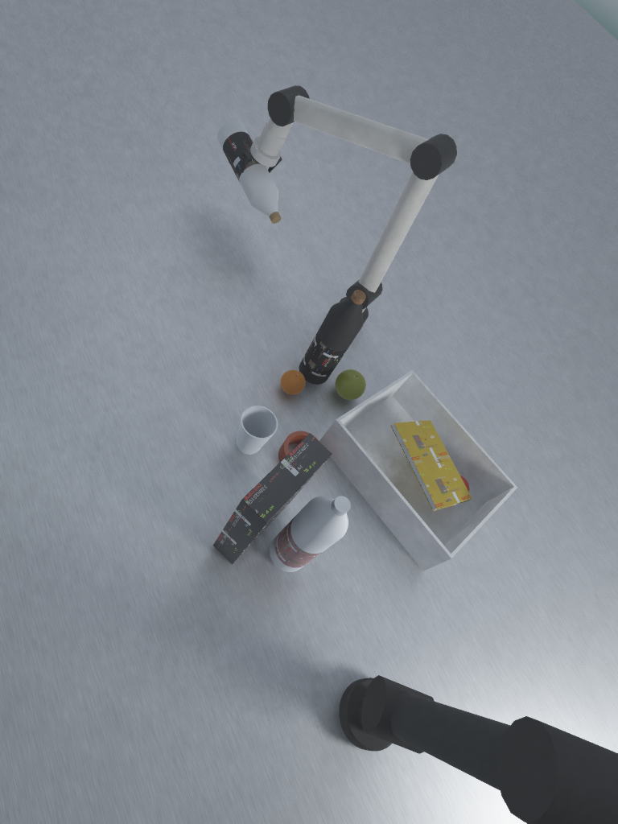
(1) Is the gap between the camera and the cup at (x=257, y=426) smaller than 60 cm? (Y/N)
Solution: N
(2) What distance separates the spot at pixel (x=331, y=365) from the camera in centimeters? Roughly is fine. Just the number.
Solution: 128
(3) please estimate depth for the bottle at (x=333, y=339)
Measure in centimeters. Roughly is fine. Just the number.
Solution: 120
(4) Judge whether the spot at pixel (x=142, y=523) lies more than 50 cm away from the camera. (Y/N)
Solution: Y
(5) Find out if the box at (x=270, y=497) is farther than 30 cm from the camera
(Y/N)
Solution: Y
